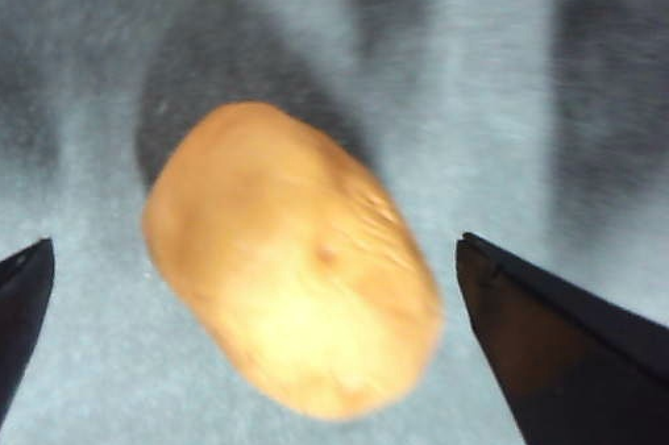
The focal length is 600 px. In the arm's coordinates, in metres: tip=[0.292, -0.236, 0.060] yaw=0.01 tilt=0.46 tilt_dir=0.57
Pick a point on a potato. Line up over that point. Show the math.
Potato: pixel (275, 236)
Spot straight below the gripper: (257, 255)
Offset right in the picture: about 0.002 m
Offset up in the picture: about 0.006 m
Picture right, in the arm's axes = (cos(yaw), sin(yaw)) = (cos(0.01), sin(0.01)) = (1.000, 0.010)
Picture up, in the arm's axes = (-sin(yaw), cos(yaw)) = (-0.010, 1.000)
Move = offset right * picture right + offset up * picture up = 0.002 * (1.000, 0.010) + 0.006 * (-0.010, 1.000) = (0.002, 0.006) m
Target = tip + move = (0.292, -0.236) + (0.002, 0.006) = (0.294, -0.230) m
Distance to move = sqrt(0.002^2 + 0.006^2) = 0.006 m
Lined up already (within 0.02 m)? 0.006 < 0.02, so yes
